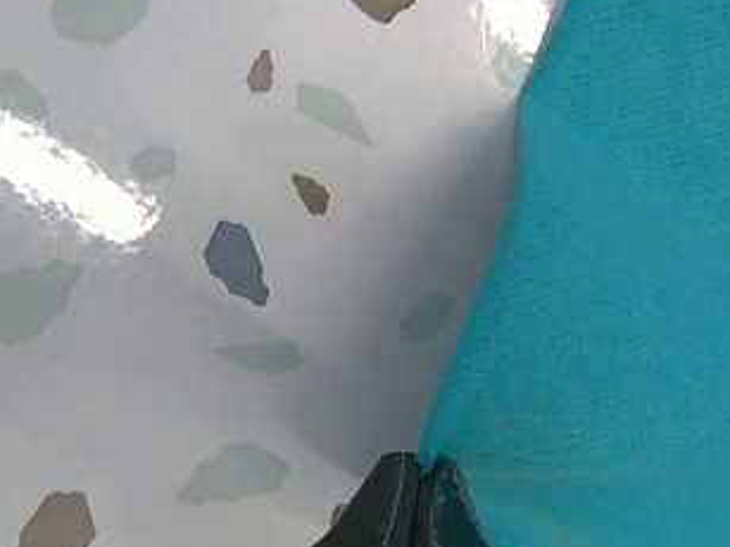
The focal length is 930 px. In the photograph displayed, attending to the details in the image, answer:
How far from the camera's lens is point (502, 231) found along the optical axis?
0.167 metres

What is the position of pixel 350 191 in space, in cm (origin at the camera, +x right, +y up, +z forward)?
(-0.2, 1.4, 16.4)

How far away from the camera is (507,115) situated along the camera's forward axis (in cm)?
16.2

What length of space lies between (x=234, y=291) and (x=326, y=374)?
0.074 ft

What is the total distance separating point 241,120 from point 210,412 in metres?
0.053

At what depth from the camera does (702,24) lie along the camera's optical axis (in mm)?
158

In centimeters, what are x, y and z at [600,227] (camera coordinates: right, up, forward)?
(4.3, 0.8, 16.5)

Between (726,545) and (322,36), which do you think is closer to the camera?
(322,36)

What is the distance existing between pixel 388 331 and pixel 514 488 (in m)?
0.039

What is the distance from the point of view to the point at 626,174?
164mm

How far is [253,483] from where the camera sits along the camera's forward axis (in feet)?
0.581

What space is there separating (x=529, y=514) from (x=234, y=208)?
80 millimetres

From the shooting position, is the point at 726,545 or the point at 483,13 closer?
the point at 483,13

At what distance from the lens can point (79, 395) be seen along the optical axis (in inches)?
6.74

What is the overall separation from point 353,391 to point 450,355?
0.019 meters

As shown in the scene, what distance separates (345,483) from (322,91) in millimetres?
73

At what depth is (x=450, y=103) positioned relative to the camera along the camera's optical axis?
16.2cm

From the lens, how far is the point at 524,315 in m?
0.168

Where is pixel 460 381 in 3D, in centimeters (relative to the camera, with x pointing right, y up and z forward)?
(1.8, -2.0, 17.2)

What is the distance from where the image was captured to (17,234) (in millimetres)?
164
